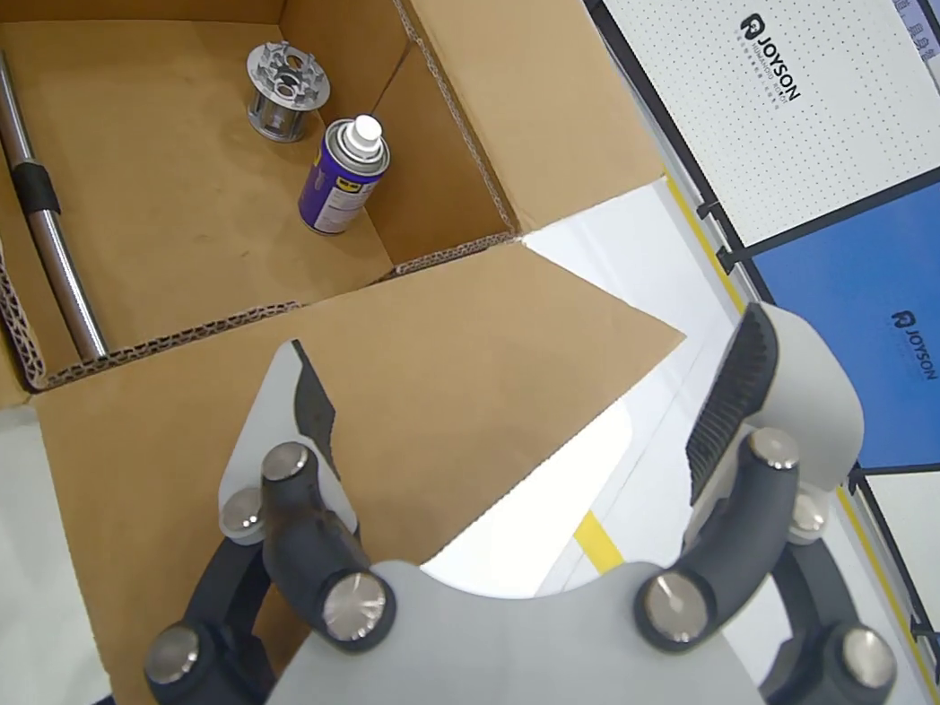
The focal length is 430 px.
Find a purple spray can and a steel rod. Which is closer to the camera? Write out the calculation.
Purple spray can: pixel (342, 176), depth ≈ 29.1 cm
Steel rod: pixel (47, 223), depth ≈ 24.1 cm
Compare the depths: 24.1 < 29.1
Answer: steel rod
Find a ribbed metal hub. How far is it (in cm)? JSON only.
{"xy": [285, 86], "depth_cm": 31.7}
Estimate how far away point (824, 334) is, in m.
2.22
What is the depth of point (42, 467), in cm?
23.5
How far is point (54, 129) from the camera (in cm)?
26.7
